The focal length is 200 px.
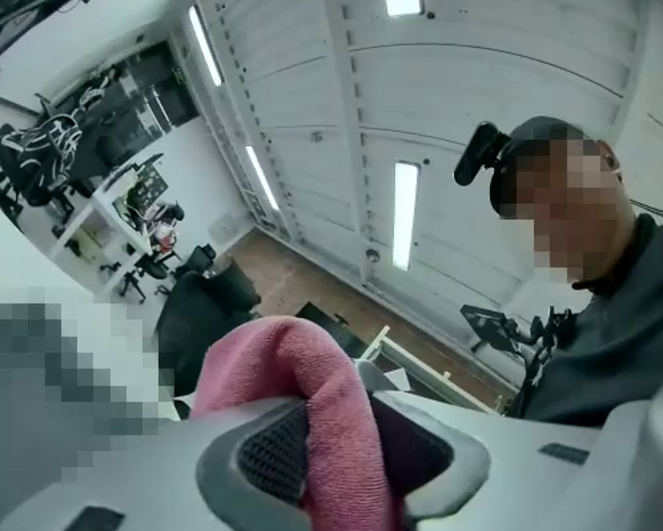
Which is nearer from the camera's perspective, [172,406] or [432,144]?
[172,406]

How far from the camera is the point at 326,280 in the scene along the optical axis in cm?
399.4

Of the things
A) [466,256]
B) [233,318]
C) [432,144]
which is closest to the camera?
[233,318]

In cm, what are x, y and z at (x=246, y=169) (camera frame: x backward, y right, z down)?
(-400.6, -177.5, -205.8)

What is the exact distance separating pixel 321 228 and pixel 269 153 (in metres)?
1.696

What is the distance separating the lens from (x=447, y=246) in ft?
6.959

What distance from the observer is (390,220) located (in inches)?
100.66

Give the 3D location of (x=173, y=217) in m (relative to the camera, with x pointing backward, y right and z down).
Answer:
(-2.322, -2.084, -0.695)

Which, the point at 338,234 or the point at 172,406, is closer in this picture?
the point at 172,406

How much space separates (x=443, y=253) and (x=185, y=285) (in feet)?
8.050

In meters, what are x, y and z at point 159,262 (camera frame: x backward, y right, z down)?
(-2.281, -2.318, -0.109)

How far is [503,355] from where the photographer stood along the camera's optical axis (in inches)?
74.95

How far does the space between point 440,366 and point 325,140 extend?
138.17 inches

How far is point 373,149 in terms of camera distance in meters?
2.031

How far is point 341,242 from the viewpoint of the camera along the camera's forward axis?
384.2 centimetres

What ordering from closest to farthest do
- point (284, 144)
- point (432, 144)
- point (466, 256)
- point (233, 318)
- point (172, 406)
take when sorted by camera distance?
point (172, 406) → point (233, 318) → point (432, 144) → point (466, 256) → point (284, 144)

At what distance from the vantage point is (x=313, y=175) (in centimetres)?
306.6

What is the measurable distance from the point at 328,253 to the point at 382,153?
8.852ft

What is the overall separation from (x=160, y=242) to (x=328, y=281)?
2838mm

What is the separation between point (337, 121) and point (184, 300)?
2.338m

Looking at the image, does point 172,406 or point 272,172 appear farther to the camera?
point 272,172

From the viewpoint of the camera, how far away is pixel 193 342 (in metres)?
0.735

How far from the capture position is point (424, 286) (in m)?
2.867
